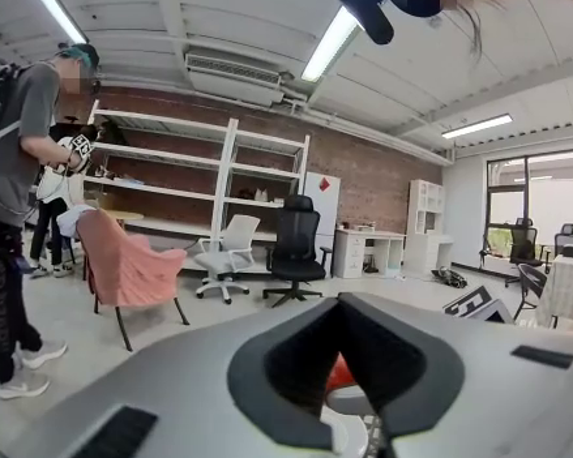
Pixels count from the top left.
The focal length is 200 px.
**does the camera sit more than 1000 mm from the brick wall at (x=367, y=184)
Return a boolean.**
True

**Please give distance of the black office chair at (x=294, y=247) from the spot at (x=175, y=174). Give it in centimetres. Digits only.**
189.5

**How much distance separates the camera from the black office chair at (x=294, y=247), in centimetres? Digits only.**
209.4

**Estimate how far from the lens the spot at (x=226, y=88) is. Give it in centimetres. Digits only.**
224.7

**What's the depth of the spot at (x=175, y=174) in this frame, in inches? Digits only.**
100.3

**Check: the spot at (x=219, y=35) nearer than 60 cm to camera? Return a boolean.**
False

